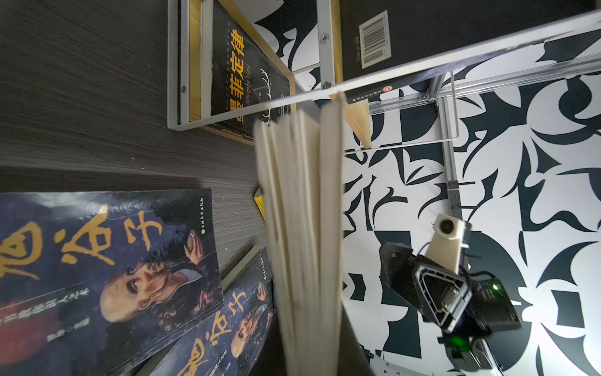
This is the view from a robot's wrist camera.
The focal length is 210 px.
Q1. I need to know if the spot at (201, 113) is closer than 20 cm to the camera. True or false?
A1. False.

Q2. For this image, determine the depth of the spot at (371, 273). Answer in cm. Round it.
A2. 84 cm.

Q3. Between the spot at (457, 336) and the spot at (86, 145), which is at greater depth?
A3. The spot at (457, 336).

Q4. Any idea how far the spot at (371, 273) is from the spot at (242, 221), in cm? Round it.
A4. 67 cm.

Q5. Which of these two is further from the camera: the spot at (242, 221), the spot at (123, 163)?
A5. The spot at (242, 221).

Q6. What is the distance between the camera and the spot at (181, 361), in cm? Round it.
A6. 23 cm.

